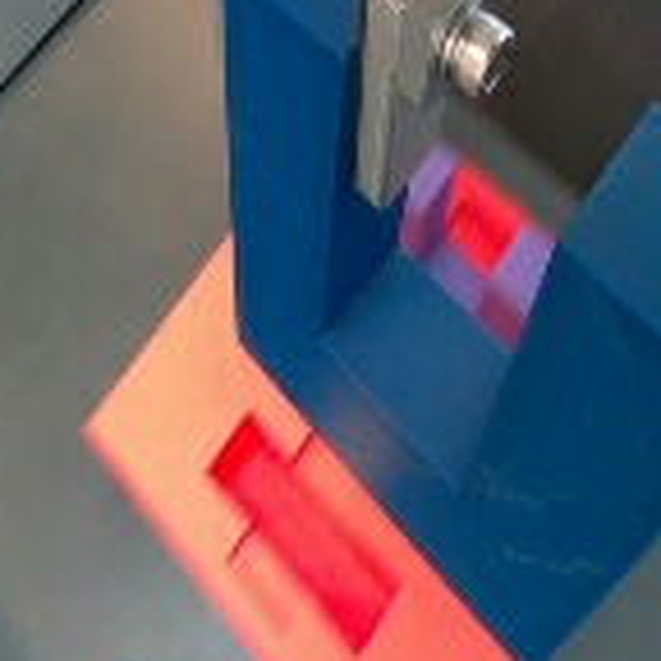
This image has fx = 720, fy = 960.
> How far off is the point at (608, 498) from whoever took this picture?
11.9 centimetres
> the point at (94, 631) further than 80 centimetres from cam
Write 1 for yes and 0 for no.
0
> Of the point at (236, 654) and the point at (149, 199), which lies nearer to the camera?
the point at (236, 654)
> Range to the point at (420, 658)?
35.7 centimetres
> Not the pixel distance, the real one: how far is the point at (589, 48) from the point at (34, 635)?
41.7 centimetres
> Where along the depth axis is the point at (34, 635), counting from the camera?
41.3 centimetres
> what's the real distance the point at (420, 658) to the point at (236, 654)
11.0 centimetres
